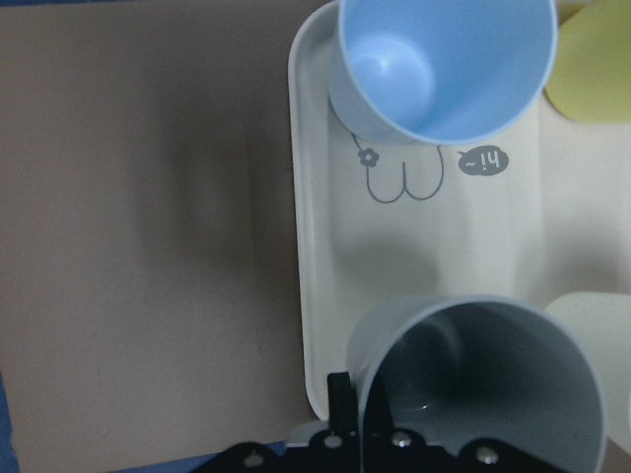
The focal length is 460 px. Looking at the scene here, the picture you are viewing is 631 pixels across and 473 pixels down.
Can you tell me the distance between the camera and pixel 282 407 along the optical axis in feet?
0.790

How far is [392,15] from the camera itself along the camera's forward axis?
21.4 centimetres

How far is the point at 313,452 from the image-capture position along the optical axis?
0.359 feet

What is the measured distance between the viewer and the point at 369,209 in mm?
239

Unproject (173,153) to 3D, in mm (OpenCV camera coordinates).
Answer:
(-71, -42, 224)

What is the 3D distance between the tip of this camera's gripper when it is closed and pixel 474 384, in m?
0.079

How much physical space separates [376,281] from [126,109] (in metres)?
0.150

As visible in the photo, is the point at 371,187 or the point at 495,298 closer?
the point at 495,298

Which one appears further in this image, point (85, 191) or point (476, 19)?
point (85, 191)

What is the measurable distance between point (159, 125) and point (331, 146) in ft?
0.279

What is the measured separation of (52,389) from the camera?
22.3 cm

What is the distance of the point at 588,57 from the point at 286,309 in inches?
7.30

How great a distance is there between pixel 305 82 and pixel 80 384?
0.187 meters

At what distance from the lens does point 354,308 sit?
240mm

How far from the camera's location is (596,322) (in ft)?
0.705

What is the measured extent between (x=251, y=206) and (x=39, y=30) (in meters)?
0.125

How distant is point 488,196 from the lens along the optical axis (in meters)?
0.248

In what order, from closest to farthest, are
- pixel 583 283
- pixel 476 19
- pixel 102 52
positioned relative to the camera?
pixel 476 19 → pixel 102 52 → pixel 583 283

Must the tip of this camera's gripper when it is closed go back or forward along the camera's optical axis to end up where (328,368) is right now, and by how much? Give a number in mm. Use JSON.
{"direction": "forward", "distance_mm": 79}

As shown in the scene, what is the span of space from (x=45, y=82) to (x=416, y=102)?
0.179 m

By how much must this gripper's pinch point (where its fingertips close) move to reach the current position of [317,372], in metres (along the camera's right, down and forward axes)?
(-0.013, 0.013, 0.077)

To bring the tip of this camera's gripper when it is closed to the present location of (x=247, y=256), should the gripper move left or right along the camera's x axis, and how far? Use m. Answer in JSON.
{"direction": "left", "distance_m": 0.048}

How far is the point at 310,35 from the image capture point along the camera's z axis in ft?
0.738

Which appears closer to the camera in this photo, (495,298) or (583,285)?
(495,298)

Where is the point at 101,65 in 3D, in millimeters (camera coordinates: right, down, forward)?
(-102, -81, 215)

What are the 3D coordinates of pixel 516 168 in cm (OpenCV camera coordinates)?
(10.8, -3.8, 24.9)

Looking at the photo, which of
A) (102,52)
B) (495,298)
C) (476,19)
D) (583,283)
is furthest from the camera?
(583,283)
